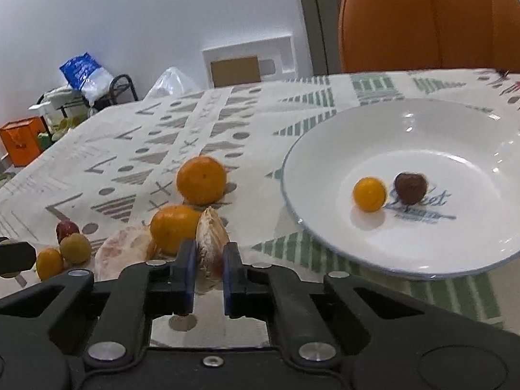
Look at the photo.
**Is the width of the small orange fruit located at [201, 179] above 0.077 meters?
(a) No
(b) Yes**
a

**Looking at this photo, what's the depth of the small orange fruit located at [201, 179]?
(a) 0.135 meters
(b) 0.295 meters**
b

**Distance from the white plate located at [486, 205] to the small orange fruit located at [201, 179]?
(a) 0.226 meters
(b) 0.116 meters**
a

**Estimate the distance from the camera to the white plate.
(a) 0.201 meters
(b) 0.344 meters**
a

